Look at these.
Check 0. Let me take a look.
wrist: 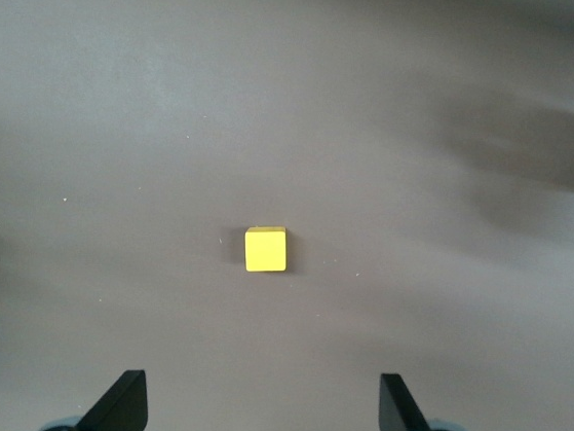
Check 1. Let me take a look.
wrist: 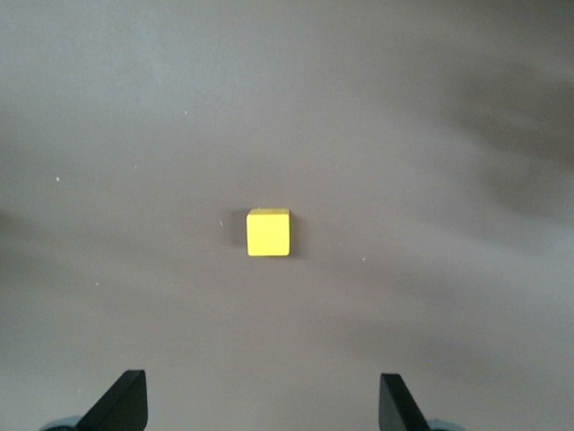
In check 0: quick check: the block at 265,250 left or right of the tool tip left
